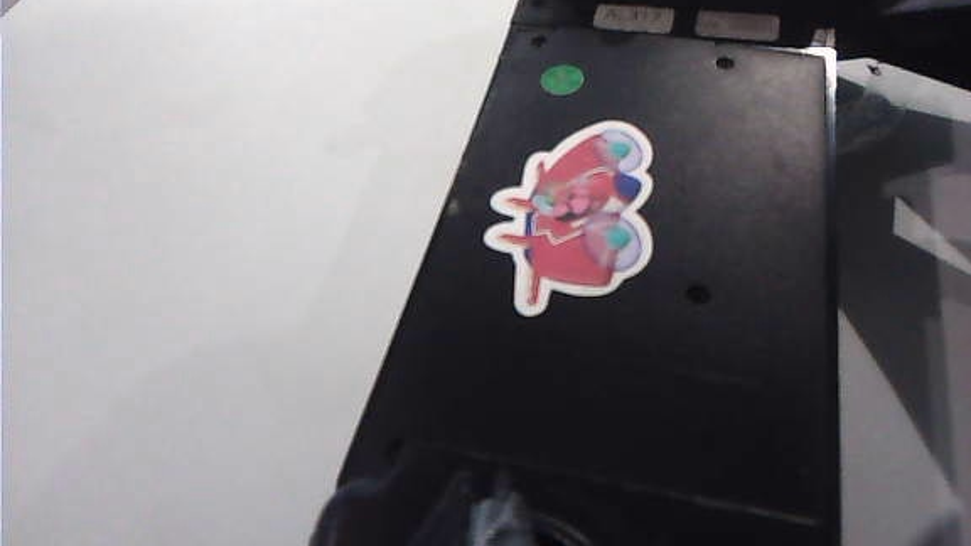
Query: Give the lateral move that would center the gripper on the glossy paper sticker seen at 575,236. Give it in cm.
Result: Right by 1.3 centimeters.
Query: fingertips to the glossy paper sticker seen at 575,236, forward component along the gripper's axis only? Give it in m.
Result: 0.066 meters.
